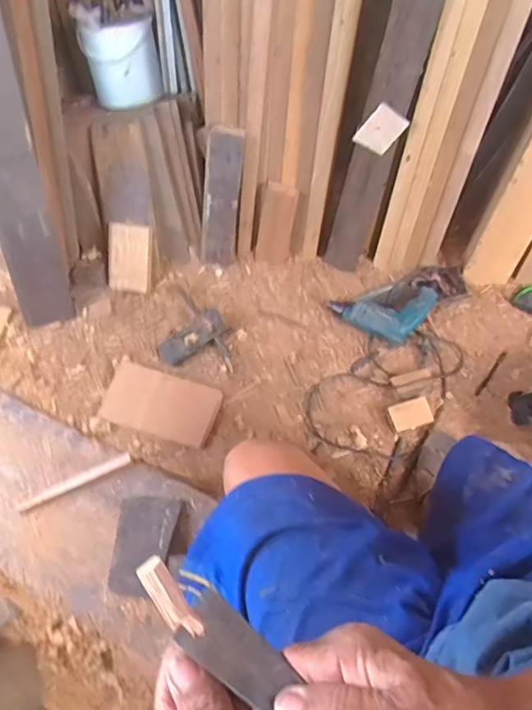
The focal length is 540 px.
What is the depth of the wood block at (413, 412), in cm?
127.2
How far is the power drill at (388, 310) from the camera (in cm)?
133.4
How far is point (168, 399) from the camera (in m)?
1.255
